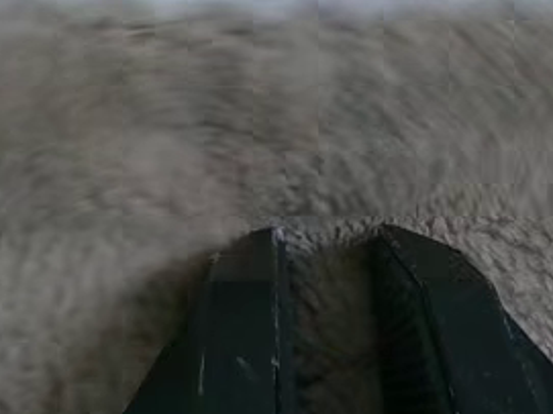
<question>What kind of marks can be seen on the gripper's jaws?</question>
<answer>Pale scratches and scuffs</answer>
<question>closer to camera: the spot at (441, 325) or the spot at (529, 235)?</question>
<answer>spot at (441, 325)</answer>
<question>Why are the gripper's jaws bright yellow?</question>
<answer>The gripper's jaws aren't bright yellow; they are black or very dark.</answer>
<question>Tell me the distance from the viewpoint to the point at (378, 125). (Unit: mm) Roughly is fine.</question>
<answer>96</answer>
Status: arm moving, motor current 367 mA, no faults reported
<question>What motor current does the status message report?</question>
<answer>367 mA</answer>
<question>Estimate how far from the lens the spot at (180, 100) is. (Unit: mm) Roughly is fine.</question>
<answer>92</answer>
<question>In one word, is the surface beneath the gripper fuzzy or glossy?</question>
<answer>Fuzzy</answer>
